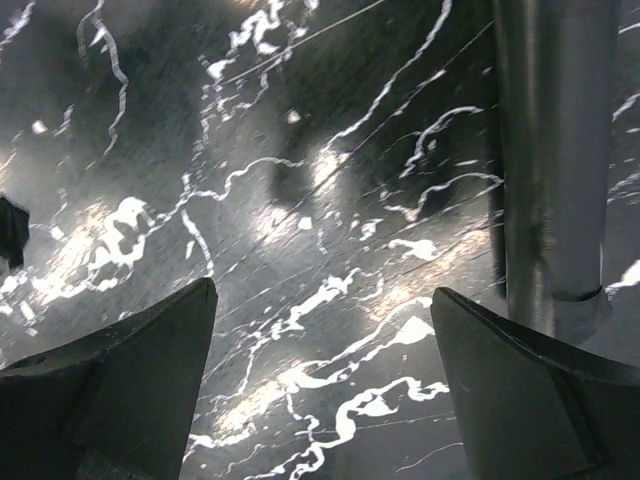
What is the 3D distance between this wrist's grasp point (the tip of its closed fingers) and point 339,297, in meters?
0.055

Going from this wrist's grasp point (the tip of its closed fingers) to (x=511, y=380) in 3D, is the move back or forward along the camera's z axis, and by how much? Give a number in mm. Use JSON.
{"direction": "back", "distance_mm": 62}

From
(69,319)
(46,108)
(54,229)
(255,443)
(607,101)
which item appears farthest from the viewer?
(255,443)

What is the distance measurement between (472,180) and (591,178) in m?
0.044

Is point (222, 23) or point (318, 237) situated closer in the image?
point (222, 23)

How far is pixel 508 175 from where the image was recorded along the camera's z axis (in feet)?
0.525

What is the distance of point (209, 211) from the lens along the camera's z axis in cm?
19.2

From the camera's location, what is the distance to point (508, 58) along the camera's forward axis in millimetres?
143

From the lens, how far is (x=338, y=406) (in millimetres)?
238

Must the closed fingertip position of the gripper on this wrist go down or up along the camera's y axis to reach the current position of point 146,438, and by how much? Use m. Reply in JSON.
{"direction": "down", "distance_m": 0.027}

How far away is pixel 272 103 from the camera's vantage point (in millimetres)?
165

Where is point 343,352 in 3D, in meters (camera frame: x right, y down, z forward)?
(0.011, 0.060, 0.218)

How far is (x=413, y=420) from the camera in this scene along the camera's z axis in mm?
233

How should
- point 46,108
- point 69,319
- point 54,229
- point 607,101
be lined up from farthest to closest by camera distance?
1. point 69,319
2. point 54,229
3. point 46,108
4. point 607,101

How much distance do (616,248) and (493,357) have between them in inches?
4.50

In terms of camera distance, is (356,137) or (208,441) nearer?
(356,137)

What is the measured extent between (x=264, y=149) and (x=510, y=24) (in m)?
0.106

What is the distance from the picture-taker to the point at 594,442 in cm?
6.2

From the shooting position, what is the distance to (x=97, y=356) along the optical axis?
0.080 metres

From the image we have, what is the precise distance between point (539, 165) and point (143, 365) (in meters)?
0.151

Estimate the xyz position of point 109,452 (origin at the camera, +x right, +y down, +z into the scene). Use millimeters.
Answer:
(-43, 42, 77)

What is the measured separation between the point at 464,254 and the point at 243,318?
0.401 ft

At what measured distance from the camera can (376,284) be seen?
19.6cm

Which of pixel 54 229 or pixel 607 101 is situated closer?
pixel 607 101

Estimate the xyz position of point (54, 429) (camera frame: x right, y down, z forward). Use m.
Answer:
(-0.043, 0.029, 0.062)

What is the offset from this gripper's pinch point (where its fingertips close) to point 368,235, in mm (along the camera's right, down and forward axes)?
(23, -23, 35)
